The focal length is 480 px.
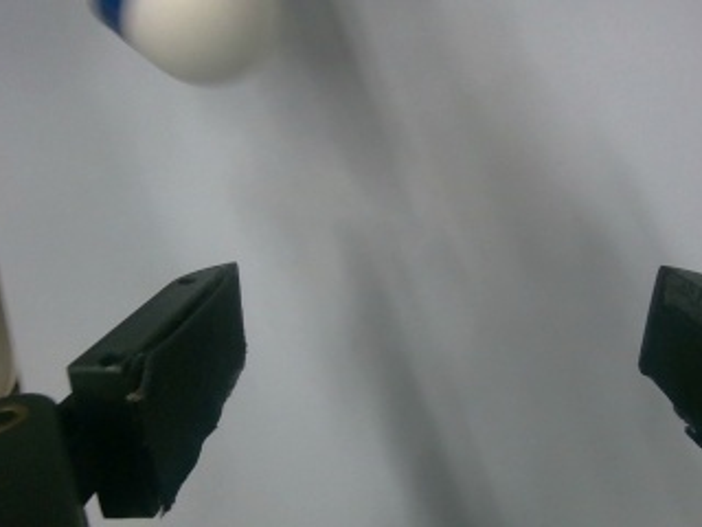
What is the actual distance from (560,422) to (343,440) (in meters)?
0.077

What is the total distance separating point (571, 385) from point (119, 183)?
0.615ft

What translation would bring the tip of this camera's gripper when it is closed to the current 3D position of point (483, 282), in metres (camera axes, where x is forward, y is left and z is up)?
(0.063, -0.030, -0.001)

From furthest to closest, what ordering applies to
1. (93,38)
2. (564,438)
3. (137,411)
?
(93,38) → (564,438) → (137,411)

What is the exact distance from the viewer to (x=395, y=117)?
0.190 meters

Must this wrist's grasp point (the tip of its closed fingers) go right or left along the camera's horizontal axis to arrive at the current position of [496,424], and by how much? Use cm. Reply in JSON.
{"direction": "right", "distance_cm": 3.2}

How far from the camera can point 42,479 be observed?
5.5 centimetres

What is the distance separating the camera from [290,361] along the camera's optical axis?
6.88 inches

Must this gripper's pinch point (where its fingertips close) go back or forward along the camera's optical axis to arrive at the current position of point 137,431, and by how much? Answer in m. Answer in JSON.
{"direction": "back", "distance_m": 0.046}

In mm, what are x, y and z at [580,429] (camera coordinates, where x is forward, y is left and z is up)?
(160, -80, -58)

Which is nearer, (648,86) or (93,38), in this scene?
(648,86)

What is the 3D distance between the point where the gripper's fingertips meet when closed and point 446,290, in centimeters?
6.6

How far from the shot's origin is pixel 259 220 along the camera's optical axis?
18.6 cm

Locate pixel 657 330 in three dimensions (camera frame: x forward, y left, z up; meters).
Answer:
(0.077, -0.052, -0.011)

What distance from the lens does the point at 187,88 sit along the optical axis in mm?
201

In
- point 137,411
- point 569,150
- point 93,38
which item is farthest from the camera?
point 93,38

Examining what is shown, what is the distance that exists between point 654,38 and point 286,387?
20.6cm

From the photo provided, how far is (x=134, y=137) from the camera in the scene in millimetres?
199

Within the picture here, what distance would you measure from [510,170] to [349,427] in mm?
114

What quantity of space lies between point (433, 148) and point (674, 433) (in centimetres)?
13.6

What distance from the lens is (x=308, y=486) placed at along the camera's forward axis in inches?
6.52

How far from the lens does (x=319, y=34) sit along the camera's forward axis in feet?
0.659

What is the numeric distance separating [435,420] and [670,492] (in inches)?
3.30

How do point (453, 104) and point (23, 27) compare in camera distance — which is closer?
point (453, 104)

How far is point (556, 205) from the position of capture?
0.178 meters

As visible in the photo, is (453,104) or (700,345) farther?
(453,104)

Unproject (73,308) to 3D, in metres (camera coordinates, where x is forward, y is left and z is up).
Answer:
(0.187, 0.103, -0.017)
